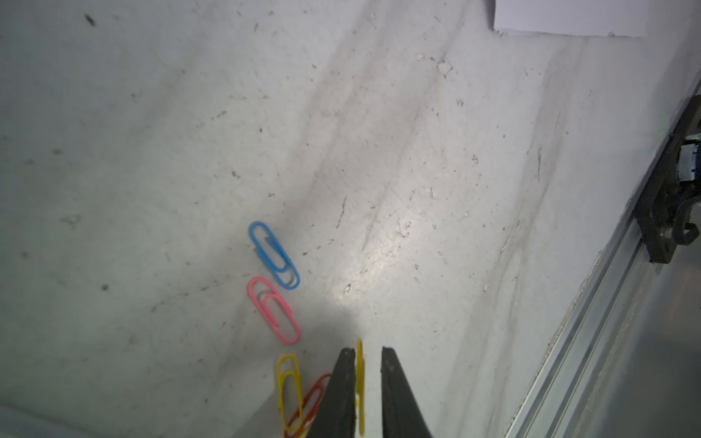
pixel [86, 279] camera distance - 72 millimetres
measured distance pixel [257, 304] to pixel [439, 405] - 109 millimetres
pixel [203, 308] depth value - 84 millimetres
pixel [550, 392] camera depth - 175 millimetres
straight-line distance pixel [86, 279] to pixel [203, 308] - 31 millimetres
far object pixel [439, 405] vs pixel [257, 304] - pixel [439, 405]
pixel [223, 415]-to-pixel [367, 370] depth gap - 24 millimetres
